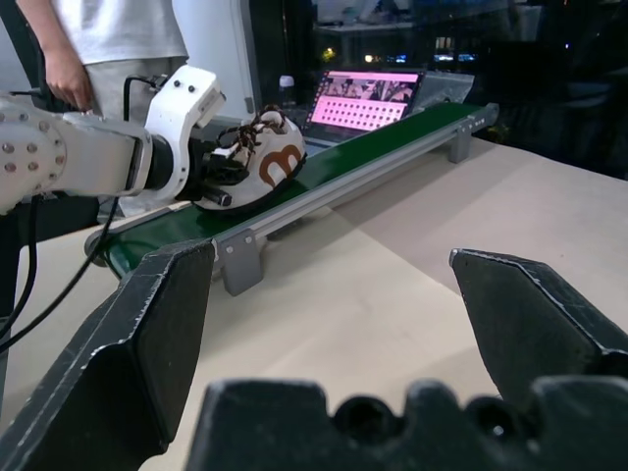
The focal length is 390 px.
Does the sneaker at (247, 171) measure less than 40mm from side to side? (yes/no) no
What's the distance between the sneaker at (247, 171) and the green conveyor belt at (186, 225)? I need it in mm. 82
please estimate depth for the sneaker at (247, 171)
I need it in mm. 403
